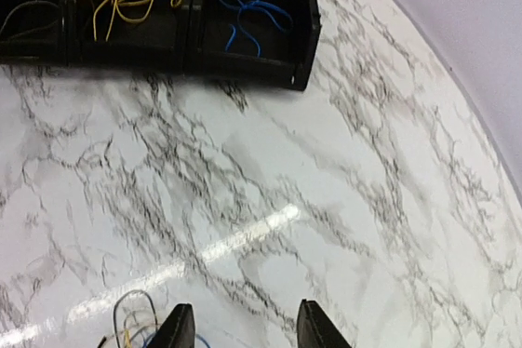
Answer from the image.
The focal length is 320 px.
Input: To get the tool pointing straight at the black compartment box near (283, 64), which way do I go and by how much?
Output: right 3.8 centimetres, up 3.6 centimetres
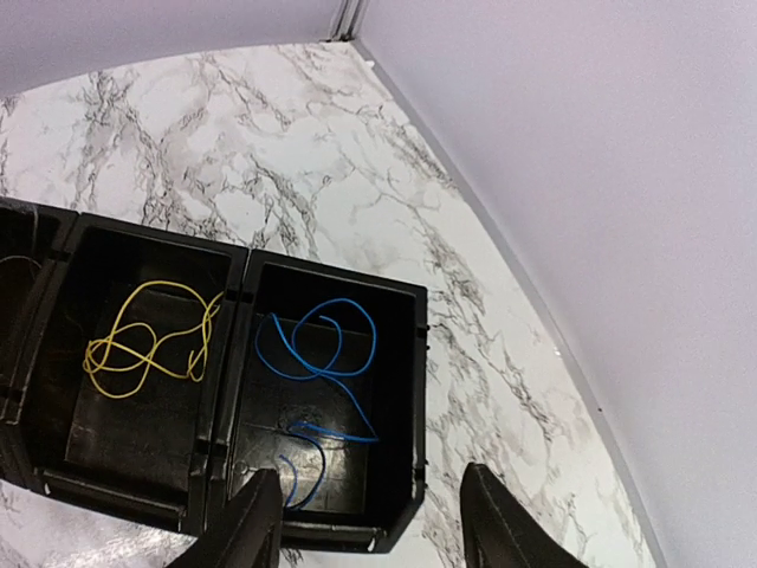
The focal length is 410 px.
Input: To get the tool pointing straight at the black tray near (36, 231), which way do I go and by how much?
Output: left 23.4 centimetres, up 2.3 centimetres
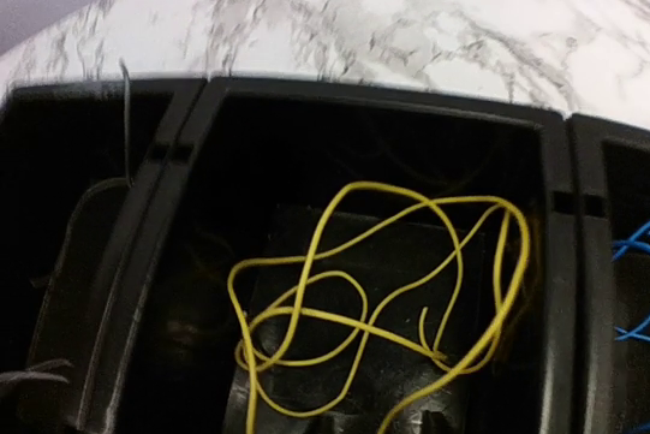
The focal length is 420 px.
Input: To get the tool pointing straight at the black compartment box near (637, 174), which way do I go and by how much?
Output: right 9.1 centimetres, up 4.8 centimetres
